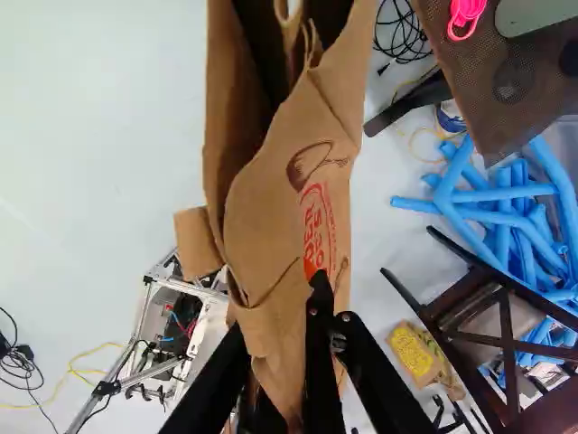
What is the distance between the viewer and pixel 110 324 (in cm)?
135.0

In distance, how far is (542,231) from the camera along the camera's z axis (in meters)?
1.07

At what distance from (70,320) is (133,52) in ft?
5.18

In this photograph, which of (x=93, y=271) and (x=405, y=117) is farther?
(x=93, y=271)

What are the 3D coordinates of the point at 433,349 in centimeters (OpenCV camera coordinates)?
(94.4, 85.4, 148.6)

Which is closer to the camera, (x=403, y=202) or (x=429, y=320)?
(x=429, y=320)

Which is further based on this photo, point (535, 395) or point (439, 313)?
point (535, 395)

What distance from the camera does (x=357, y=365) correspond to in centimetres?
10.5

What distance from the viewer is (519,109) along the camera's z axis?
0.42 m

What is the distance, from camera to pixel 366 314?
1441 millimetres

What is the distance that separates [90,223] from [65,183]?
0.733 ft

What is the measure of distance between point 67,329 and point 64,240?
0.67 m

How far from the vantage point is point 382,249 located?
4.149 feet

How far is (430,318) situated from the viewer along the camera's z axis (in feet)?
3.05

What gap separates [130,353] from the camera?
2.185 ft

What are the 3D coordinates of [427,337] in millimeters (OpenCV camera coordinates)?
(913, 778, 1500)

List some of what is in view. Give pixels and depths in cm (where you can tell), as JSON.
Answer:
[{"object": "bag", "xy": [279, 199]}, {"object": "dark tabletop", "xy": [515, 99], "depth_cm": 41.6}]

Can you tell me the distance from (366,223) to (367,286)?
0.42 m
